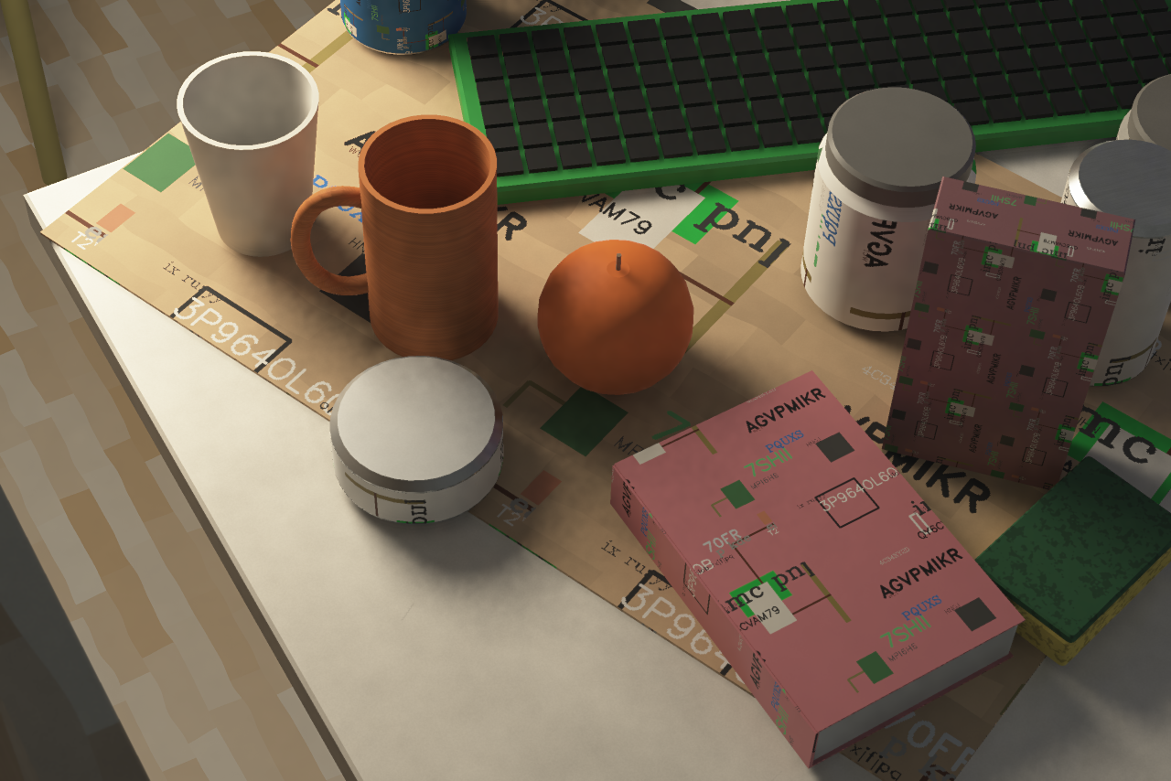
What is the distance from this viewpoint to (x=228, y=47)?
105.03 inches

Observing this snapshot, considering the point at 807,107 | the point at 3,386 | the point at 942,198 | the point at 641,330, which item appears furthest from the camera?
the point at 3,386

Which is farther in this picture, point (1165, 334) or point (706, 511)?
point (1165, 334)

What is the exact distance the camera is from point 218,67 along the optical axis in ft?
3.795

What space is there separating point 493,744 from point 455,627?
0.066 meters

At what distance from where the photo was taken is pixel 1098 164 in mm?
1081

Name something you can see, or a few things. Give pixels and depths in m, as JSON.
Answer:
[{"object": "mug", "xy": [418, 250], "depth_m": 1.083}, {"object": "cup", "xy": [256, 174], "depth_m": 1.133}]

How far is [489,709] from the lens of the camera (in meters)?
1.023

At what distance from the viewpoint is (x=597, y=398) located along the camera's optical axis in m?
1.138

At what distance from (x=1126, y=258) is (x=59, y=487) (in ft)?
4.901

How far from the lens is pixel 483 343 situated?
1158 mm

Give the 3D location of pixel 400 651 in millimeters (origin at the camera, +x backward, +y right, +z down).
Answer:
(-1042, -87, 123)

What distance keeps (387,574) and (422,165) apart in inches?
8.36

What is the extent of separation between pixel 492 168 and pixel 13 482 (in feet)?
4.282

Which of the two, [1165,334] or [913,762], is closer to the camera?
[913,762]

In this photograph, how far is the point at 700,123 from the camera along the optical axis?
4.075ft

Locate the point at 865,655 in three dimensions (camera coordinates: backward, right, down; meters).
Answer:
(-1.007, 0.128, 0.120)

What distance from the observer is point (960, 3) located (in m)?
1.311
